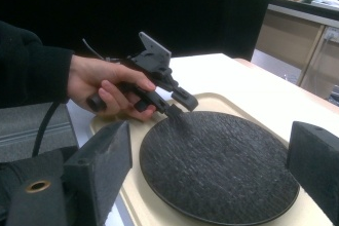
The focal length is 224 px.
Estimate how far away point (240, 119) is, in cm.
37.3
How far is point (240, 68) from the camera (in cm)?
63.1
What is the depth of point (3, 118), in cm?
129.8
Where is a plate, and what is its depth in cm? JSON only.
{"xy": [218, 164], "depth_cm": 29.2}
